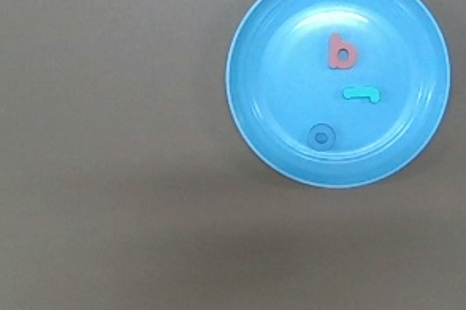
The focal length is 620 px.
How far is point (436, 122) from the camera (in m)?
0.542
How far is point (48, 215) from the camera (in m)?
0.593
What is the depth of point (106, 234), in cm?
59.3
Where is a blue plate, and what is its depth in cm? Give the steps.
Pixel: (339, 64)
Endpoints: (227, 77), (449, 77)
Apparent size = 449 - 227 = 222 px
Physical size ≈ 19.6 cm
Distance from the camera = focal length · physical size / apparent size = 620 · 19.6 / 222 = 54.7 cm
